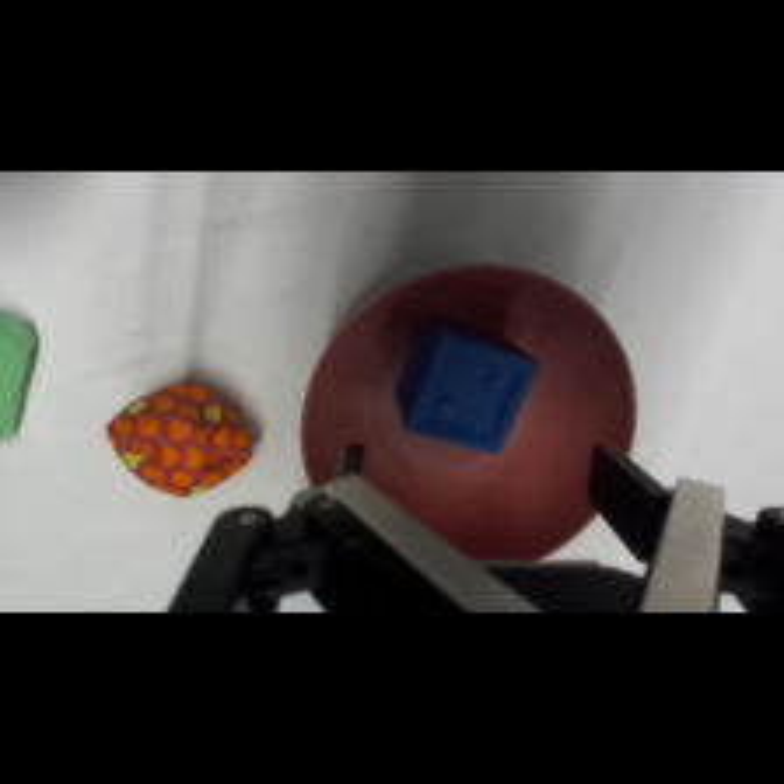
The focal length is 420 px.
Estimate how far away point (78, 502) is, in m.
0.28
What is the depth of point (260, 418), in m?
0.27
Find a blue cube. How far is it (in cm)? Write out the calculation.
Position in the image: (463, 390)
Edges: (442, 440), (484, 336)
Span in pixels = sqrt((484 - 442)^2 + (440 - 336)^2) = 112 px
True span: about 5.9 cm
Distance from the camera = focal length * true span / span in pixels = 420 * 5.9 / 112 = 22.1 cm
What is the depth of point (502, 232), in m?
0.25
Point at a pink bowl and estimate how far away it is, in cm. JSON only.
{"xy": [579, 376], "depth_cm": 24.2}
